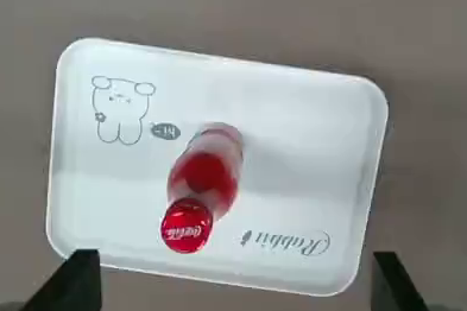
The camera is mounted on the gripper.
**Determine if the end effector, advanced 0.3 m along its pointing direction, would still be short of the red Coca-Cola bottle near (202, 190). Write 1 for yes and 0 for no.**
0

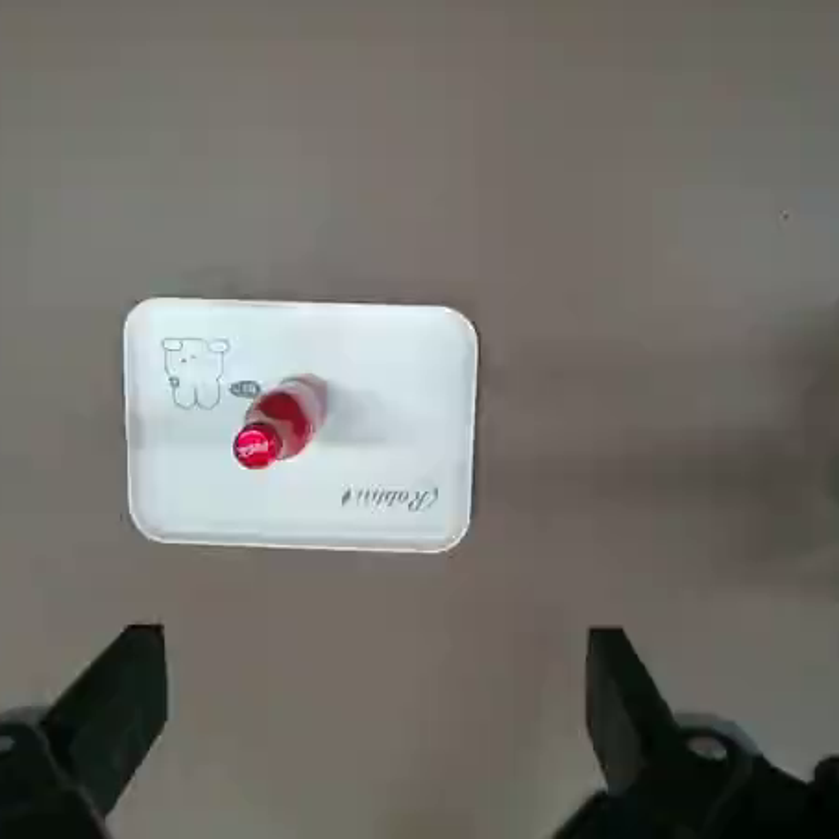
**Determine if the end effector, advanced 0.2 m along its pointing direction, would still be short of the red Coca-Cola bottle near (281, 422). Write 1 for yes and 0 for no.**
1

